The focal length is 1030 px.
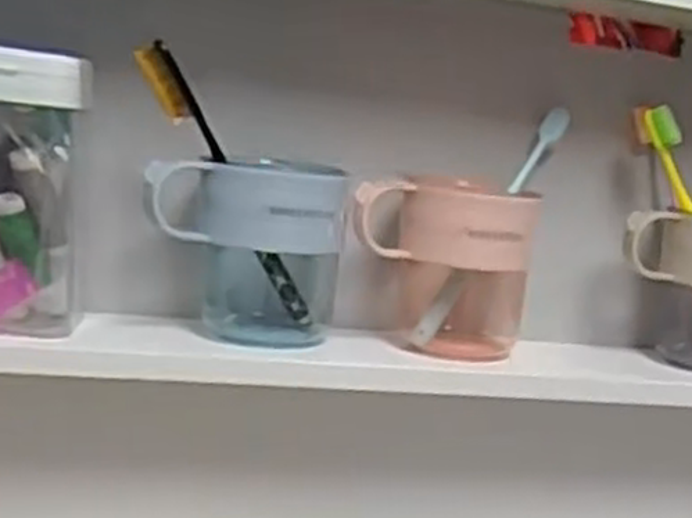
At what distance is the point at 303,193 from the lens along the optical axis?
605 millimetres

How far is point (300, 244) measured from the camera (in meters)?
0.612

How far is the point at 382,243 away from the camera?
64.2cm

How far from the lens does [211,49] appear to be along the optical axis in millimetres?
726

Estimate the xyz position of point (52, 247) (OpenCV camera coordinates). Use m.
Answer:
(-0.154, -0.003, 0.601)

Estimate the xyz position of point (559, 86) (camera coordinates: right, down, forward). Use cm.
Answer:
(14.6, -11.6, 69.8)

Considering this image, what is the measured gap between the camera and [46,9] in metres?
0.696

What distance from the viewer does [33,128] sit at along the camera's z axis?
59.4 cm

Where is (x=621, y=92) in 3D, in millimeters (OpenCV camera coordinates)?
(187, -112, 689)

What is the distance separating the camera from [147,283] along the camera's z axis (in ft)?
2.190

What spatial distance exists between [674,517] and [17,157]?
55.7cm

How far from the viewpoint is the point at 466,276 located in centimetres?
63.9

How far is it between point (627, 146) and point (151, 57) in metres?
0.312

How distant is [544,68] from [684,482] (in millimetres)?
357

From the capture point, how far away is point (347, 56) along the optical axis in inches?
28.66
